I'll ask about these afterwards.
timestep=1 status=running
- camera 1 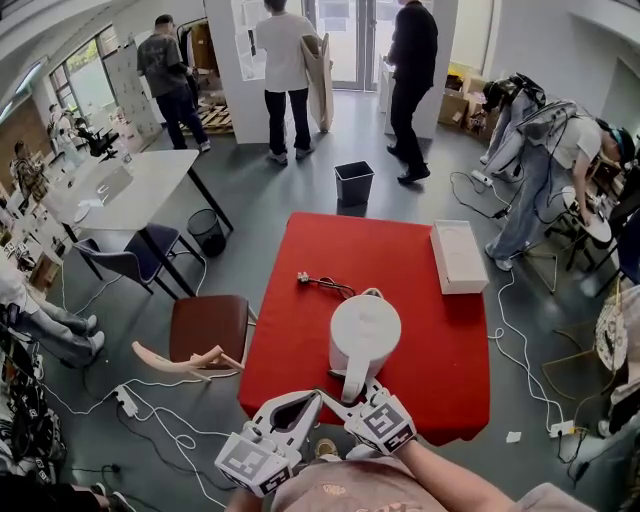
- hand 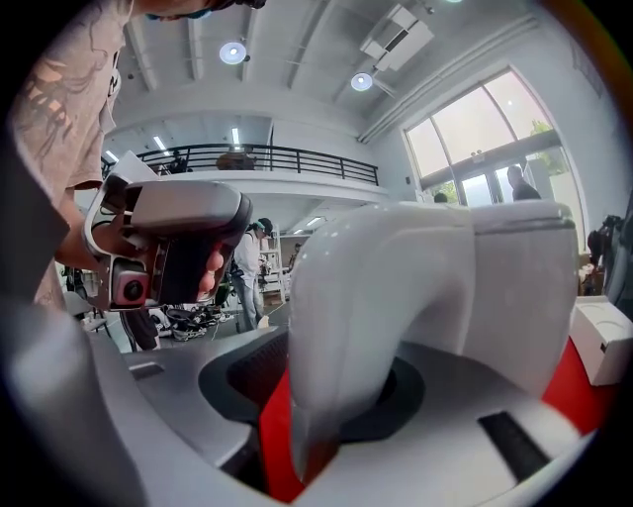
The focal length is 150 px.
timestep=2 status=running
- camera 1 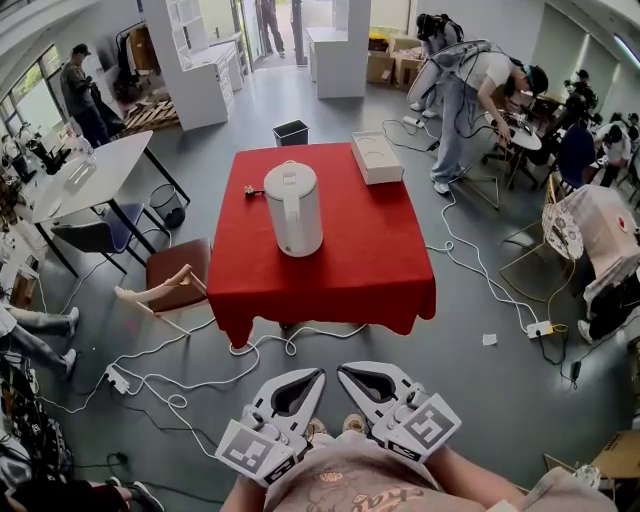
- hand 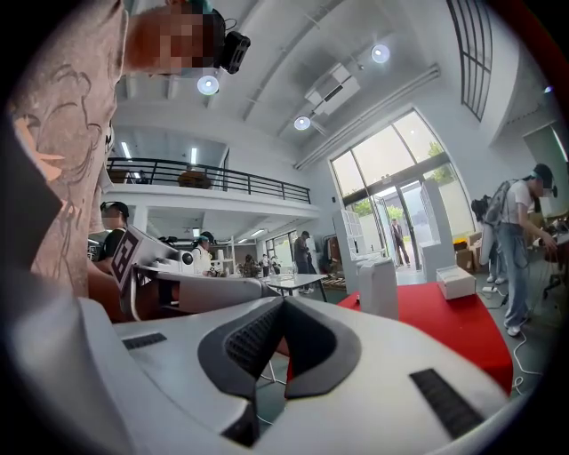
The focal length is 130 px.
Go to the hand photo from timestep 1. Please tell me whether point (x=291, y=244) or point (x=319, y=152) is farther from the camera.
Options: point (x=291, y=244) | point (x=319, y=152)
point (x=291, y=244)
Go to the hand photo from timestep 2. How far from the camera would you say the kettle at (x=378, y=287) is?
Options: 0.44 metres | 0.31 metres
0.31 metres
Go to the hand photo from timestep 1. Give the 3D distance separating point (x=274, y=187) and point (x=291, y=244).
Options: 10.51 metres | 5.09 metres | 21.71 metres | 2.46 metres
2.46 metres
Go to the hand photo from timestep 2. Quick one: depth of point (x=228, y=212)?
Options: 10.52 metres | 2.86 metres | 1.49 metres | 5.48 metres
2.86 metres
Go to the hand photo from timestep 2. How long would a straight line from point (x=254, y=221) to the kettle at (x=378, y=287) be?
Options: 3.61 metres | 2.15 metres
3.61 metres
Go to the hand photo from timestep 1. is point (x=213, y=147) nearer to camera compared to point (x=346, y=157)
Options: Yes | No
Yes
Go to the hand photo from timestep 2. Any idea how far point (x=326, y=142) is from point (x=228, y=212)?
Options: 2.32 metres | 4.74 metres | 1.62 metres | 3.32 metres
3.32 metres
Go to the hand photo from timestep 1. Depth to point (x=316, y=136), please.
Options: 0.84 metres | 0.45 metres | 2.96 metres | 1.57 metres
2.96 metres
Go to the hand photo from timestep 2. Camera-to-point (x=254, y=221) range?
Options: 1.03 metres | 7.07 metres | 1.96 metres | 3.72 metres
3.72 metres
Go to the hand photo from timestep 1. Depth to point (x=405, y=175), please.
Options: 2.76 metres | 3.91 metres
2.76 metres
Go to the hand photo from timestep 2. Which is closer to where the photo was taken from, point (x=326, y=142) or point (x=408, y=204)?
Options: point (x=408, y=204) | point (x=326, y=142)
point (x=408, y=204)
